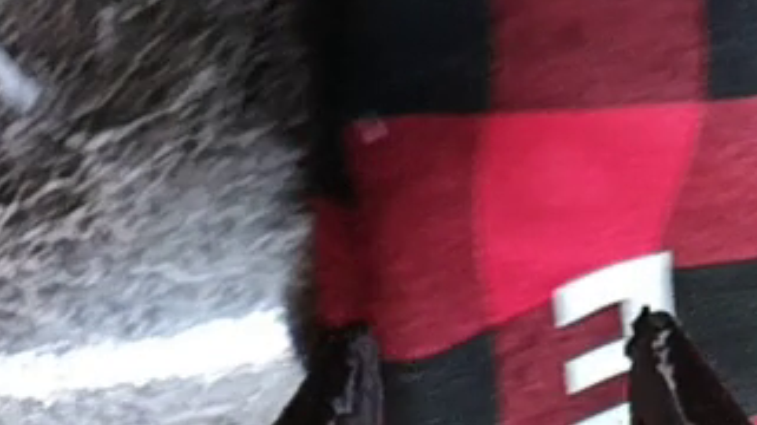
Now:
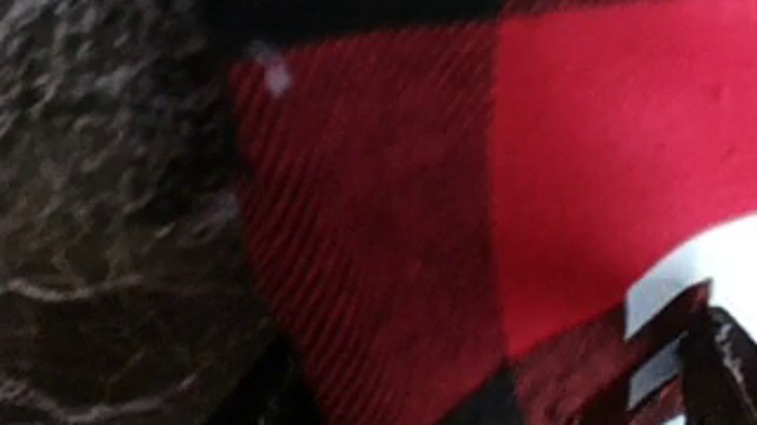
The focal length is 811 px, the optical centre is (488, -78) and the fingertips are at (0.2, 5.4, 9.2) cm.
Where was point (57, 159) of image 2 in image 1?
[205, 185]
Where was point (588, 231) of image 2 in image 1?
[538, 248]
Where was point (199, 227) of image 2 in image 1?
[287, 237]
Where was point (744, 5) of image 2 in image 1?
[630, 117]
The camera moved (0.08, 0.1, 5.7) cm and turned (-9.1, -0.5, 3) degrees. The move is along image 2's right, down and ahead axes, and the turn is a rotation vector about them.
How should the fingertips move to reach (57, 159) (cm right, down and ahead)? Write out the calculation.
Match in image 1: (205, 185)
Lens distortion: too large to triangulate
Depth by eye ~ 7.6 cm
Right of the camera ~ -4.6 cm
Down from the camera ~ 2.5 cm
From the fingertips = (right, down, depth) - fingertips = (-4.6, 2.5, 7.6) - (0.2, 5.4, 9.2) = (-4.8, -2.9, -1.6) cm
Is that point where the fingertips would close? no
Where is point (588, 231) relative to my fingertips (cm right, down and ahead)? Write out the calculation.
Match in image 1: (538, 248)
Lens distortion: too large to triangulate
Depth by eye ~ 7.7 cm
Right of the camera ~ 1.0 cm
Down from the camera ~ 3.1 cm
From the fingertips = (right, down, depth) - fingertips = (1.0, 3.1, 7.7) - (0.2, 5.4, 9.2) = (0.8, -2.3, -1.5) cm
Is that point where the fingertips would close? no
